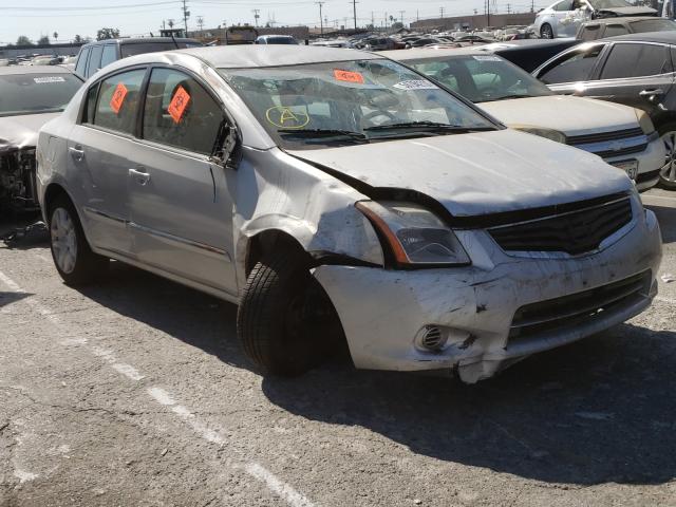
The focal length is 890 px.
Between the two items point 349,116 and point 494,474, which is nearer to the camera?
point 494,474

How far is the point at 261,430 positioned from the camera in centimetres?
402

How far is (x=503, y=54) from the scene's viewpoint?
12.8 m

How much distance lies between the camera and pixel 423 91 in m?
5.54

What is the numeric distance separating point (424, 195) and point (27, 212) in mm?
7150

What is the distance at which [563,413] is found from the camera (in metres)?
4.02

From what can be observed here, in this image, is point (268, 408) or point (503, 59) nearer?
point (268, 408)

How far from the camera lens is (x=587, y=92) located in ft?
33.1

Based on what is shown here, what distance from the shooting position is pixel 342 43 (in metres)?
44.2

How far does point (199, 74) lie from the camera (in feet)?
16.7

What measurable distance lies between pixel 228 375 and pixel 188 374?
0.74 ft

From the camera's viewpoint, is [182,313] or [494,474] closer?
[494,474]

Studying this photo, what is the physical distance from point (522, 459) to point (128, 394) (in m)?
2.02

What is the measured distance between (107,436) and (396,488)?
1.40 m

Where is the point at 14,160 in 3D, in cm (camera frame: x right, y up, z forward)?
(-325, 94, 897)

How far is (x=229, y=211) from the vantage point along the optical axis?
4.66 meters

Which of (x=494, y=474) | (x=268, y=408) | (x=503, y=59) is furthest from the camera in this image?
(x=503, y=59)

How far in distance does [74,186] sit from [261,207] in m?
2.26

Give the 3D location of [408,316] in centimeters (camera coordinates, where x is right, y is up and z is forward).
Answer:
(30, -27, 379)

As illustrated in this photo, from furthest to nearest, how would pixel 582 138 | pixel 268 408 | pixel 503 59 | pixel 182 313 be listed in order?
1. pixel 503 59
2. pixel 582 138
3. pixel 182 313
4. pixel 268 408

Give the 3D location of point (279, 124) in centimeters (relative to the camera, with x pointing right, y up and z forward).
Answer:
(-31, 68, 472)

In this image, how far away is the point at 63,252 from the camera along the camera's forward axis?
261 inches

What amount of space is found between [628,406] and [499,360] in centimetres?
69
